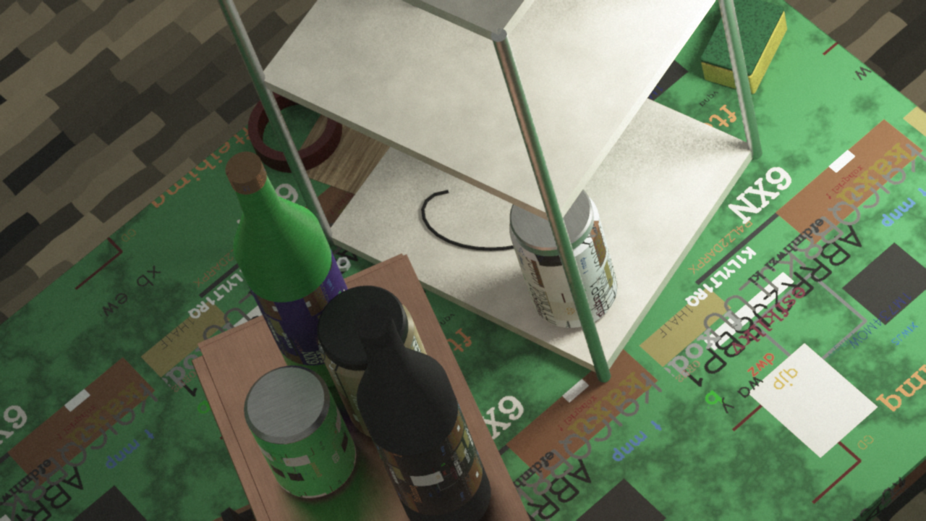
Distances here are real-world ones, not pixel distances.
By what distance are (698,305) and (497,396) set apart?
0.221 m

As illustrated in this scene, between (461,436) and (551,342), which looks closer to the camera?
(461,436)

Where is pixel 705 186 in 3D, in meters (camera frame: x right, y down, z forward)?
(0.246, -0.075, 3.130)

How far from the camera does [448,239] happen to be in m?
3.152

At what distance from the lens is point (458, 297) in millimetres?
3117

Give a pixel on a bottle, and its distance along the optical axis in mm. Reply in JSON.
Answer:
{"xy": [283, 263], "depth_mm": 2535}

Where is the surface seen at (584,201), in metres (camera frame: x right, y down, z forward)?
(0.117, -0.057, 2.965)

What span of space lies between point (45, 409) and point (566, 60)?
68.2cm

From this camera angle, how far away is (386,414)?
2.438m

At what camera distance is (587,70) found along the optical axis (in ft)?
9.434

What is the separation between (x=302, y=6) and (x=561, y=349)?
1296 mm

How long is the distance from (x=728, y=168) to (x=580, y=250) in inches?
9.84

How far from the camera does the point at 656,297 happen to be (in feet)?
10.129

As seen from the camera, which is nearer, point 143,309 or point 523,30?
point 523,30

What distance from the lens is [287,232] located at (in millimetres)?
2524

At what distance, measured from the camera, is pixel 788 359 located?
302.8 centimetres

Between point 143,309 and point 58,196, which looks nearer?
point 143,309

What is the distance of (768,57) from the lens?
3198 millimetres
